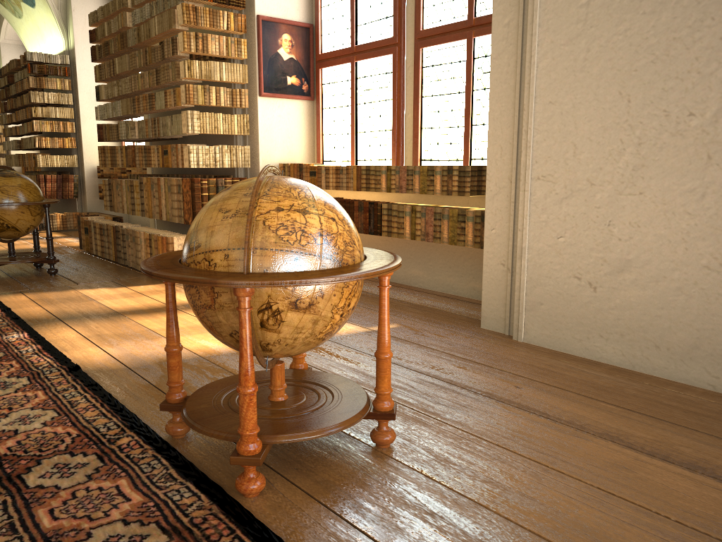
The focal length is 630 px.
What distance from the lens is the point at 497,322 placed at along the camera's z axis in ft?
18.0

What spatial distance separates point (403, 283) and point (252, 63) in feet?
11.4

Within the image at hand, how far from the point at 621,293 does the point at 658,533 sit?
2284 mm

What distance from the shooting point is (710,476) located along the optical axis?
2.95 meters

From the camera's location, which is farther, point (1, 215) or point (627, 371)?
point (1, 215)

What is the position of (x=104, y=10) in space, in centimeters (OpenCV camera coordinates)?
(-386, -410, 941)

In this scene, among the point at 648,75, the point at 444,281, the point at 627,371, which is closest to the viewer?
the point at 648,75

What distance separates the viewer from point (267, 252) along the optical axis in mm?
2705

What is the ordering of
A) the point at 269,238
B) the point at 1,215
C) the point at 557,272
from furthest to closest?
the point at 1,215
the point at 557,272
the point at 269,238

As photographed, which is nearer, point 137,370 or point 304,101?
point 137,370

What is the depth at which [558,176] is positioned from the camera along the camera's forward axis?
4759 millimetres

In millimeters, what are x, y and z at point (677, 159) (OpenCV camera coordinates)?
(2057, -808, 4067)

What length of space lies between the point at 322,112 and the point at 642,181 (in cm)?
522

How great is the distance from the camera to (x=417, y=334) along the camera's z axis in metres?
5.43

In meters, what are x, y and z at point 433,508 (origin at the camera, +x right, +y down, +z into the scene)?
(0.31, 0.96, 2.66)

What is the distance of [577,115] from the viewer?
4577 millimetres

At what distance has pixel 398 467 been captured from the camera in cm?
303

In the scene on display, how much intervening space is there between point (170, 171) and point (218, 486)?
8440 mm

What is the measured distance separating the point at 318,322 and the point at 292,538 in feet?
3.03

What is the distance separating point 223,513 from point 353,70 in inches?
252

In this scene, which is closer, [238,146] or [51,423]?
[51,423]

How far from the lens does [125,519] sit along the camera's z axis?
2531 mm

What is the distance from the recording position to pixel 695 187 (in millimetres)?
3996
